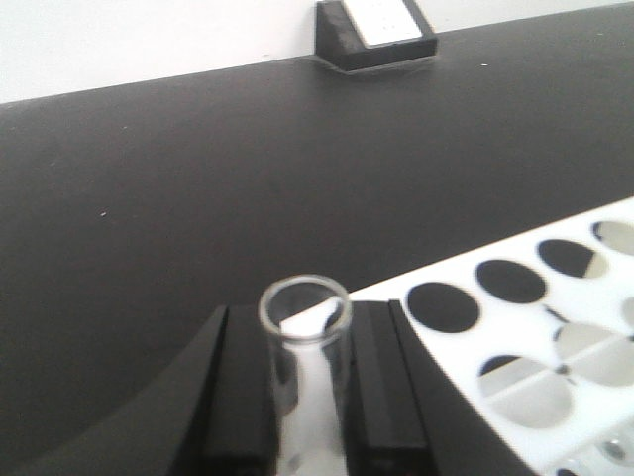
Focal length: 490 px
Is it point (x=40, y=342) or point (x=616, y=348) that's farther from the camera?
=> point (x=40, y=342)
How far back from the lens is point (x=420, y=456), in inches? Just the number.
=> 2.9
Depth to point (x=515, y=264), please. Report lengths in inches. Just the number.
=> 7.1
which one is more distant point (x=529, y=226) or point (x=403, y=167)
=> point (x=403, y=167)
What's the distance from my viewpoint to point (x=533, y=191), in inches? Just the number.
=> 15.5
